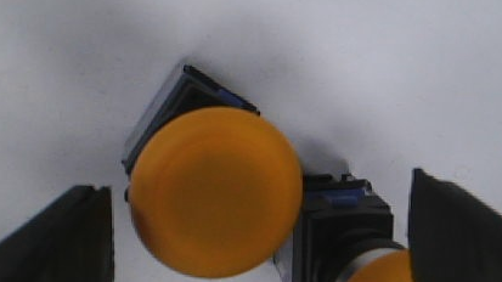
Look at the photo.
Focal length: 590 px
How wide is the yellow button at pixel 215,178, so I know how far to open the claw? 3.9 cm.
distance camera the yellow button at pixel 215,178 13.1 cm.
